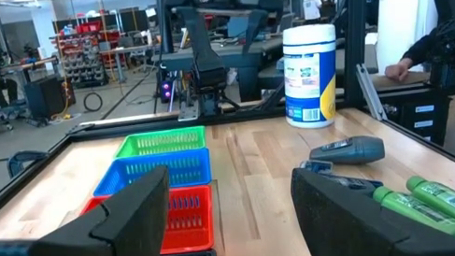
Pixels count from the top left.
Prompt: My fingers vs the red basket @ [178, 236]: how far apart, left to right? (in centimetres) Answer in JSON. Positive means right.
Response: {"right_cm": -3.7}

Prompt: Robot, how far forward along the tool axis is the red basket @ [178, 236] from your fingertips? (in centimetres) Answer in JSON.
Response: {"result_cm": 16.9}

